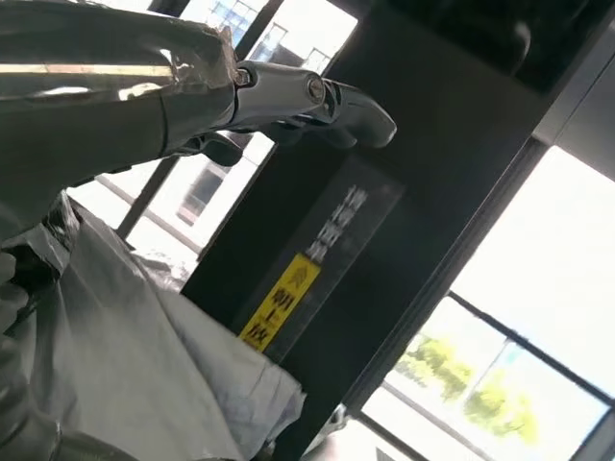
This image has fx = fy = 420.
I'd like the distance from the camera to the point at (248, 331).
about 10.1in

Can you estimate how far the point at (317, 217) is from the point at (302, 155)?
about 1.6in

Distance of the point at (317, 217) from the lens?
about 9.9in

